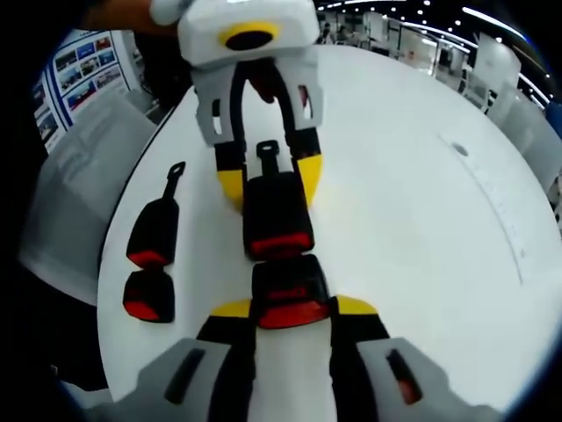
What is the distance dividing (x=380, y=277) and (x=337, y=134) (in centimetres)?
18.9

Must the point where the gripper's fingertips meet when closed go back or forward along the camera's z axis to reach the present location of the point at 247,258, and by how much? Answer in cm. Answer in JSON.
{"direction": "forward", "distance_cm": 2.5}

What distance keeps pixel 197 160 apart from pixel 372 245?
24.4cm

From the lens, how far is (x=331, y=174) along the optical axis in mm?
191

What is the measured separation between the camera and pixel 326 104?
289 millimetres

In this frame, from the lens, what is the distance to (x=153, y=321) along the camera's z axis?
11.0cm

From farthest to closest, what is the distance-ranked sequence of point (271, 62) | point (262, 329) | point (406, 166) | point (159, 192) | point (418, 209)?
point (159, 192)
point (406, 166)
point (418, 209)
point (262, 329)
point (271, 62)

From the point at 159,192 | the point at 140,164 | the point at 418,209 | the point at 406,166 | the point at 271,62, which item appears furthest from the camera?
the point at 140,164

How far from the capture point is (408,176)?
0.593 ft

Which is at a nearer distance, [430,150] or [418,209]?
[418,209]

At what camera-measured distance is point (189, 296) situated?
0.13 m

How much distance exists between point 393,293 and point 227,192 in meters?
0.16

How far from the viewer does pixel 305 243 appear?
0.12 metres

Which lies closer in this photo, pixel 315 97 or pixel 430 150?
pixel 315 97

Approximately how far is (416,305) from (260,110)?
359mm

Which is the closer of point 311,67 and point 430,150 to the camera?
point 311,67

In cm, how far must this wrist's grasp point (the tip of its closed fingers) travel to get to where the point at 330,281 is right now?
3.2

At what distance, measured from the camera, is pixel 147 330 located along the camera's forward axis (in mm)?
115

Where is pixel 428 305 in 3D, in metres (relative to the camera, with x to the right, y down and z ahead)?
(0.118, 0.075, 0.107)

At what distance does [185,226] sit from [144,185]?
143 mm

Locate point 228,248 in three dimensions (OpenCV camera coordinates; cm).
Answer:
(-5.2, 2.9, 15.7)

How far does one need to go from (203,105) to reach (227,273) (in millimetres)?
133

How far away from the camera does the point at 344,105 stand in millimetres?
285

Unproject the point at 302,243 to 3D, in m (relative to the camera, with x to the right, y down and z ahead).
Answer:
(0.010, 0.020, 0.125)

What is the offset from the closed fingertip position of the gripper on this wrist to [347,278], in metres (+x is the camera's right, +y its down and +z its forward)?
(0.042, -0.013, 0.007)

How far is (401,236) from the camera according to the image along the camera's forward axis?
0.14m

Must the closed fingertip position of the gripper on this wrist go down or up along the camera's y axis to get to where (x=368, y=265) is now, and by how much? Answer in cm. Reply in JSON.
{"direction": "up", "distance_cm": 2.2}
